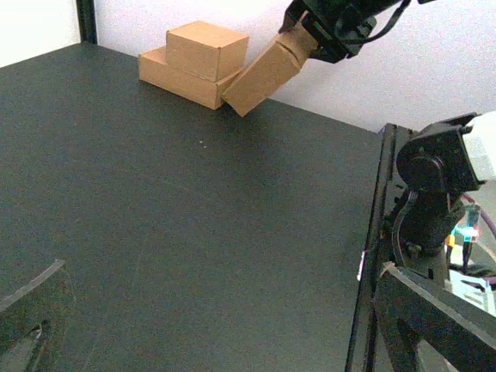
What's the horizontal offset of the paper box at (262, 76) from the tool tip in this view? right 5.4 cm
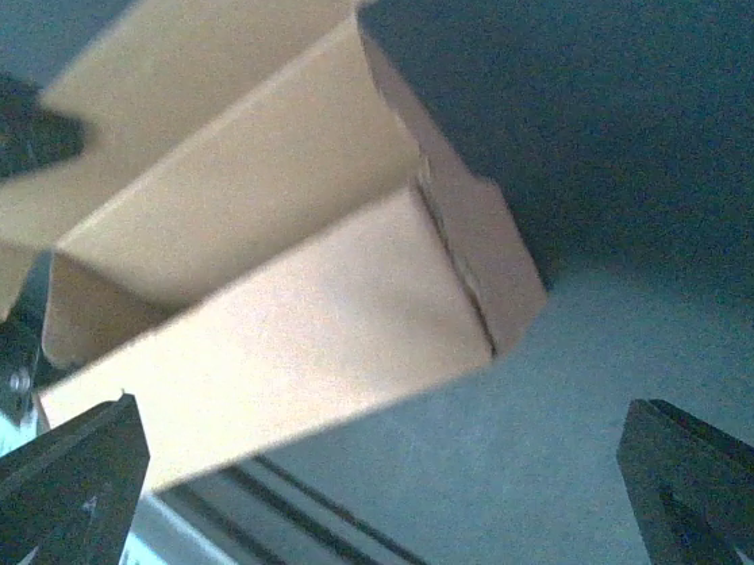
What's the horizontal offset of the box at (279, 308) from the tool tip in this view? left 2.9 cm
